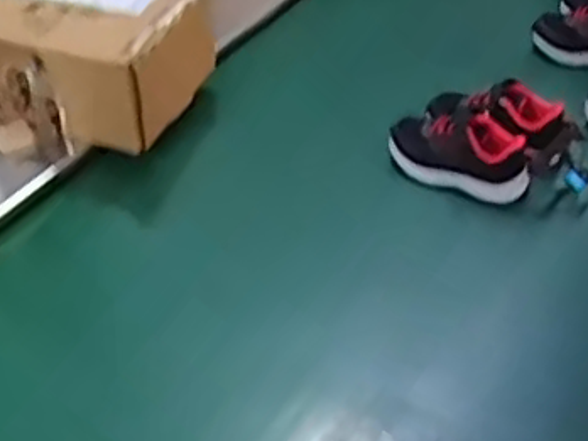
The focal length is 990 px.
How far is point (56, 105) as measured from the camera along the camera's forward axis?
112.2 cm

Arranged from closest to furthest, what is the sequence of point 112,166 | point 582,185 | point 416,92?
point 582,185
point 112,166
point 416,92

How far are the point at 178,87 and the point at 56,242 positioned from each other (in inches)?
8.62

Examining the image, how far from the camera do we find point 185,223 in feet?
3.648

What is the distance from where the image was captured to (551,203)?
105.5 centimetres

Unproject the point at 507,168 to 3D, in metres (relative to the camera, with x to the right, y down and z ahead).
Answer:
(0.228, -0.056, 1.040)

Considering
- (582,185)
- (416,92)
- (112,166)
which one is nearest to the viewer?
(582,185)

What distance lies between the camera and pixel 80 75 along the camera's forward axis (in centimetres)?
108.4

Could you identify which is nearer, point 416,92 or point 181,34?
point 181,34

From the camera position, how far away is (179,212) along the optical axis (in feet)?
3.685

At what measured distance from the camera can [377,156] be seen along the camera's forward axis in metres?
1.105

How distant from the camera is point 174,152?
3.901 feet

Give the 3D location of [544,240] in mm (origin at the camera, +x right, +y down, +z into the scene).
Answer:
(275, 22, 1063)

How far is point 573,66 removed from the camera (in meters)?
1.273

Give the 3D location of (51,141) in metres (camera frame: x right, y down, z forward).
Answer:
(-0.275, -0.090, 1.158)

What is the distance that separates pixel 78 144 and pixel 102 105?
0.247 ft

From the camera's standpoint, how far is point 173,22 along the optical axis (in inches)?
42.71

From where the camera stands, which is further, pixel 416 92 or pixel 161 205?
pixel 416 92

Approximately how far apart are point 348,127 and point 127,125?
24.7 cm

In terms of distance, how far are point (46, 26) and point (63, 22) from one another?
0.75 inches

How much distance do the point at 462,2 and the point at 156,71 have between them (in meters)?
0.511

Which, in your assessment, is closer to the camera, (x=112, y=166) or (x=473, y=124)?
(x=473, y=124)

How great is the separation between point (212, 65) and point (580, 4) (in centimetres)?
47.0
